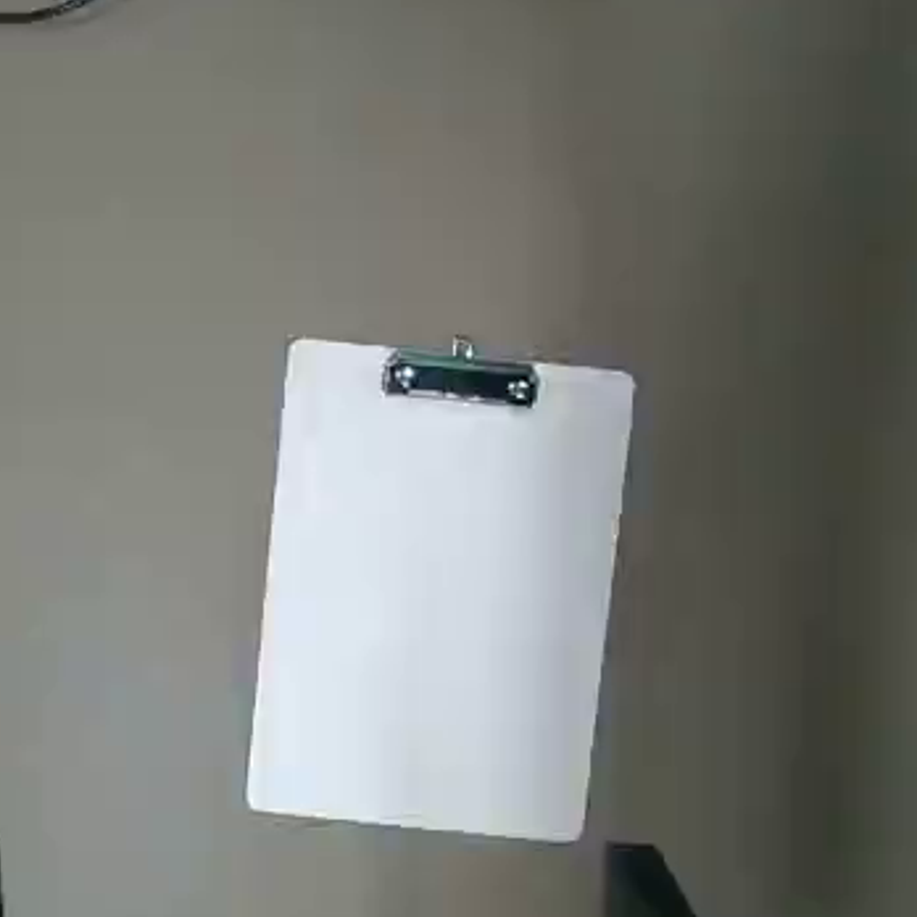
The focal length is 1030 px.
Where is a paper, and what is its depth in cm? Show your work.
Position in the image: (444, 528)
Edges: (414, 824), (458, 402)
Apparent size = sqrt((458 - 414)^2 + (824 - 402)^2) = 424 px
Physical size: about 27.8 cm
Distance = focal length * physical size / apparent size = 1030 * 27.8 / 424 = 67.5 cm
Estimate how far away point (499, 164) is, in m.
0.652
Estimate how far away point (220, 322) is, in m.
0.660
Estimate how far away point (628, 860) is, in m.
0.129
